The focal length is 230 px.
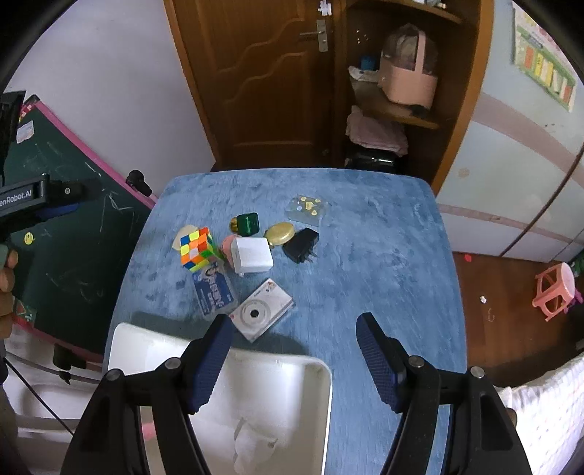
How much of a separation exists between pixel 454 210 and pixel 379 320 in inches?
32.25

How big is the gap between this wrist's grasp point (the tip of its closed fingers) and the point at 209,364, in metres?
0.06

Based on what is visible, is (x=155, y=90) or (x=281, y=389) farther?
(x=155, y=90)

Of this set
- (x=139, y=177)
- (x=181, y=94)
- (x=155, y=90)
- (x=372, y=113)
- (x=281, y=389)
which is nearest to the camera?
(x=281, y=389)

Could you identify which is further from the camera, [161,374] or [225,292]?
[225,292]

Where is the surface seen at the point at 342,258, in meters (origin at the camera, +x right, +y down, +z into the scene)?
(0.079, 0.001, 0.368)

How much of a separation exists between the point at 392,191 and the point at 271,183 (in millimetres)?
263

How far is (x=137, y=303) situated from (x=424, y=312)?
517 mm

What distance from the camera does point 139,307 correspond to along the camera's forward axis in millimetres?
351

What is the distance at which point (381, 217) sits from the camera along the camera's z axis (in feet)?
1.32

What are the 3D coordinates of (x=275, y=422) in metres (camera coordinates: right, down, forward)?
(-0.028, 0.229, 0.253)

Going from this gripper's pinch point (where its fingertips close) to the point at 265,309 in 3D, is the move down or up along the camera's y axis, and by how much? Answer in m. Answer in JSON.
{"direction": "down", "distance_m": 0.037}

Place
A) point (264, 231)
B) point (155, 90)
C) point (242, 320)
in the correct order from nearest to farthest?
point (242, 320)
point (264, 231)
point (155, 90)

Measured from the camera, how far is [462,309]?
300mm

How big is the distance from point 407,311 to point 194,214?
452mm

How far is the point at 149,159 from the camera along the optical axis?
850 millimetres

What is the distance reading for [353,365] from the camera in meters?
0.28

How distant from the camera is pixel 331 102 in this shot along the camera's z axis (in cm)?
102.7

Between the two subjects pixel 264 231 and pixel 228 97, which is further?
pixel 228 97

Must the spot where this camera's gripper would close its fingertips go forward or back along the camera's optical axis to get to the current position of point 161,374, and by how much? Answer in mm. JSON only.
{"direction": "back", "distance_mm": 64}

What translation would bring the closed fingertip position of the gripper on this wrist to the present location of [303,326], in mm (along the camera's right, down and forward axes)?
(10, 63, 191)

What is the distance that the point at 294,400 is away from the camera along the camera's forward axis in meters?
0.27

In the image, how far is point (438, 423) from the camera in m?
0.22

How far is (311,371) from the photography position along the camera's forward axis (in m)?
0.28

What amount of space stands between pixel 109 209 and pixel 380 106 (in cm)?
89.9

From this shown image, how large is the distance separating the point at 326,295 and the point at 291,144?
1.27m

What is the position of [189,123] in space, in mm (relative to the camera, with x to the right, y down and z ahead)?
(-640, -818, 1078)
